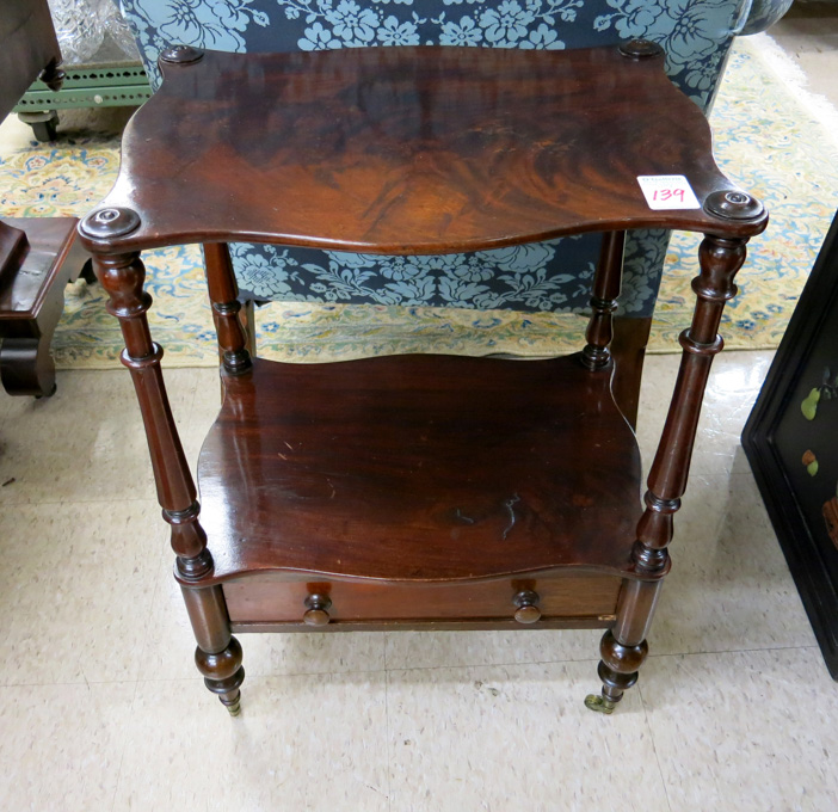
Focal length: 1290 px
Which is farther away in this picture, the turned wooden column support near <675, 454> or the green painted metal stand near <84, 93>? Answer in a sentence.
Looking at the turned wooden column support near <675, 454> and the green painted metal stand near <84, 93>, the one further back is the green painted metal stand.

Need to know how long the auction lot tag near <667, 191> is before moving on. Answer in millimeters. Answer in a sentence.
In the real world, the longest dimension of the auction lot tag near <667, 191> is about 61mm.

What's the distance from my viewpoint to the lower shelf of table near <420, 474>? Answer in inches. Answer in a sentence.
The depth of the lower shelf of table near <420, 474> is 59.8in.

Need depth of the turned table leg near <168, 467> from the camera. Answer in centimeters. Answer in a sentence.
Relative to the camera, the turned table leg near <168, 467> sits at a depth of 133.1cm.

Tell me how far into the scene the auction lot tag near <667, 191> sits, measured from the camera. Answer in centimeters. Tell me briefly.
The auction lot tag near <667, 191> sits 120.1cm from the camera.

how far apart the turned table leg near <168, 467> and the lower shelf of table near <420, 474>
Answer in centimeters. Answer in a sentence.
The 3D distance between the turned table leg near <168, 467> and the lower shelf of table near <420, 474> comes to 32.2cm.

